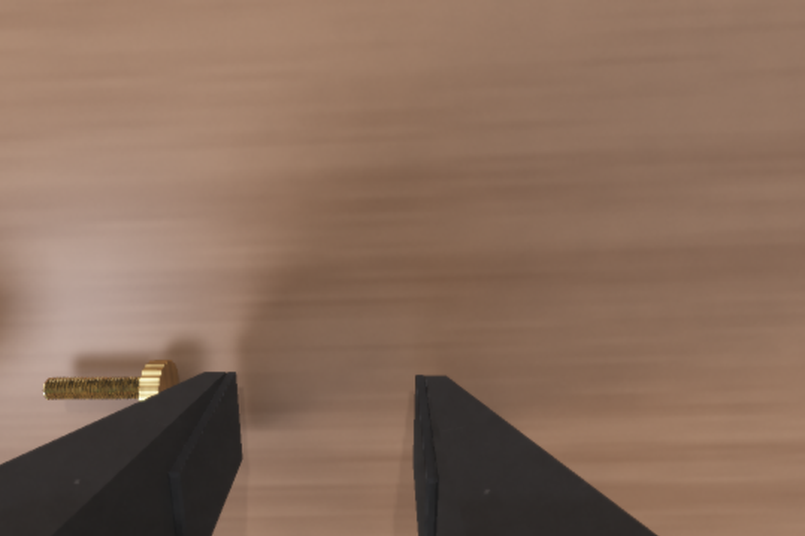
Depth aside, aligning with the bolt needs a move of 34 mm left and 6 mm up.
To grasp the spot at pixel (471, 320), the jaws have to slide right.
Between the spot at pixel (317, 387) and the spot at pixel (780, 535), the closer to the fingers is the spot at pixel (317, 387).
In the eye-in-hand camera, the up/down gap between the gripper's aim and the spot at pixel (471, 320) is 17 mm up.
